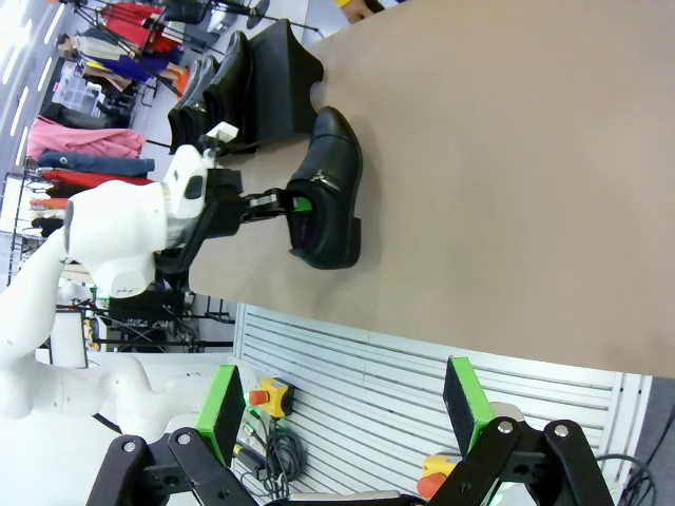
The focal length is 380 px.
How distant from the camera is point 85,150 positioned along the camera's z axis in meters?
1.68

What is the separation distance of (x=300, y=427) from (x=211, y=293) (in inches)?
16.26

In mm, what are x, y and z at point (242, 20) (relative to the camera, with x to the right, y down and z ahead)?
(-927, -2287, 3101)

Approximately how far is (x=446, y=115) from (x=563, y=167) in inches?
7.79

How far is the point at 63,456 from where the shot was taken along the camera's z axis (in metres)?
1.36

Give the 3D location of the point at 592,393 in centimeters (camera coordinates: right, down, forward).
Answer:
(36.7, 19.4, 44.9)

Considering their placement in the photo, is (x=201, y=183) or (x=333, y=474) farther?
(x=333, y=474)

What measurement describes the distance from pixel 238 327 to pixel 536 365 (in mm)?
844

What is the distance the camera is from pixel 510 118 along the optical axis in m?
0.45

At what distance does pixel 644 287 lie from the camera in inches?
12.64

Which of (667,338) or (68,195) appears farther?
(68,195)

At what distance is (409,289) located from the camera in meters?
0.55

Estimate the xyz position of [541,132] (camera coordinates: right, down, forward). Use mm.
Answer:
(256, -162, 422)

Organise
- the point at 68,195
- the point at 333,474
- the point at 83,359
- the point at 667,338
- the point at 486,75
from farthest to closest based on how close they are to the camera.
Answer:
the point at 68,195, the point at 83,359, the point at 333,474, the point at 486,75, the point at 667,338

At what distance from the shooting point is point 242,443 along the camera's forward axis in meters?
1.00

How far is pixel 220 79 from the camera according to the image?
0.71 metres

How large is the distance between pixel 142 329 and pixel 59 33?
510.8 centimetres

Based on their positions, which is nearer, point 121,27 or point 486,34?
point 486,34

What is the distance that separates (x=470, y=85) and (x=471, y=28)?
0.11 meters

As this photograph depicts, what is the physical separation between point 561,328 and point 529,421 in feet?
0.71

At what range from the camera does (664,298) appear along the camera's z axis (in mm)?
302

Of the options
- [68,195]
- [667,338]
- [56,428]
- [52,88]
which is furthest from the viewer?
[52,88]

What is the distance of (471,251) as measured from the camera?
19.01 inches
